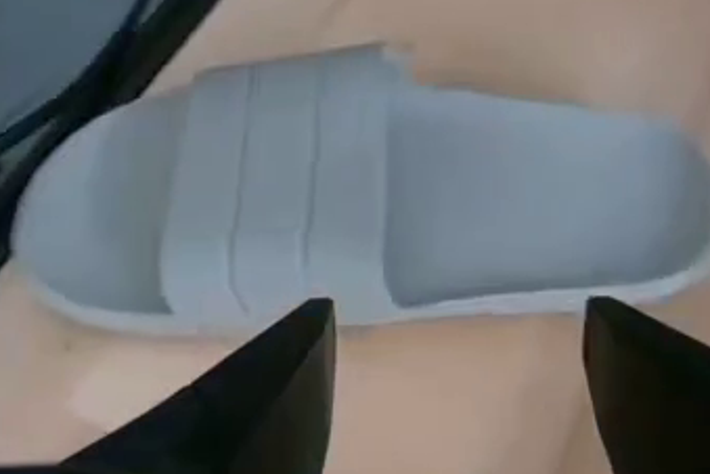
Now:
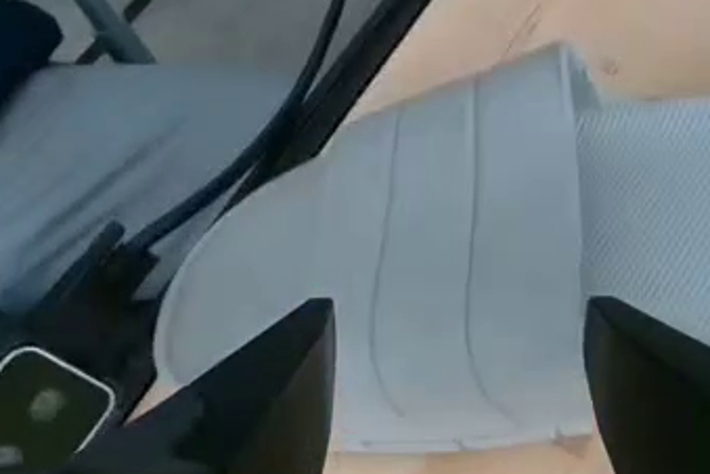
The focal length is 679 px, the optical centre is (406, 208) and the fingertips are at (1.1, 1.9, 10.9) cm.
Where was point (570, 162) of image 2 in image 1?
[383, 138]
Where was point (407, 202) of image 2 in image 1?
[261, 156]
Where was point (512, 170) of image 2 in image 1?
[344, 143]
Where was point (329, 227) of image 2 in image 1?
[194, 167]
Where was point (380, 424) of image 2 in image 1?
[227, 317]
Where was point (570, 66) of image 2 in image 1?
[389, 64]
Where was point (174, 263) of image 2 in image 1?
[19, 174]
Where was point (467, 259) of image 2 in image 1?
[308, 205]
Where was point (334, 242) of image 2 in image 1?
[197, 179]
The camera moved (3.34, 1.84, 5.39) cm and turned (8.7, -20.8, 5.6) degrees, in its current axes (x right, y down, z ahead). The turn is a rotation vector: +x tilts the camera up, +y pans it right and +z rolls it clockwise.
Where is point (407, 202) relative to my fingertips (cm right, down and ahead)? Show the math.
Match in image 1: (261, 156)
Lens distortion: small
Corrected for the turn = (261, 156) rotated by (-8.7, 20.8, -5.6) degrees = (511, 262)
Disparity in x = 511 - 407 = 104 px
Pixels from centre = 511 - 406 = 105 px
Depth = (focal length * move right - pixels from centre * move ahead) / disparity = (679 * 3.34 - 105 * 5.39) / 104 = (2267.86 - 565.95) / 104 = 1701.91 / 104 = 16.4 cm
Right of the camera = (x - centre x) * depth / focal length = (407 - 406) * 16.4 / 679 = 0.0 cm
Down from the camera = (y - centre y) * depth / focal length = (202 - 208) * 16.4 / 679 = -0.1 cm
Offset = (right, down, depth) - fingertips = (0.0, -0.1, 16.4) - (1.1, 1.9, 10.9) = (-1.1, -2.0, 5.5) cm
Between the fingers? no
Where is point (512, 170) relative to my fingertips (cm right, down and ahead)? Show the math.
Match in image 1: (344, 143)
Lens distortion: small
Corrected for the turn = (344, 143) rotated by (-8.7, 20.8, -5.6) degrees = (594, 241)
Disparity in x = 594 - 512 = 82 px
Pixels from centre = 594 - 406 = 188 px
Depth = (focal length * move right - pixels from centre * move ahead) / disparity = (679 * 3.34 - 188 * 5.39) / 82 = (2267.86 - 1013.32) / 82 = 1254.54 / 82 = 15.3 cm
Right of the camera = (x - centre x) * depth / focal length = (512 - 406) * 15.3 / 679 = 2.4 cm
Down from the camera = (y - centre y) * depth / focal length = (170 - 208) * 15.3 / 679 = -0.9 cm
Offset = (right, down, depth) - fingertips = (2.4, -0.9, 15.3) - (1.1, 1.9, 10.9) = (1.3, -2.8, 4.4) cm
Between the fingers? no
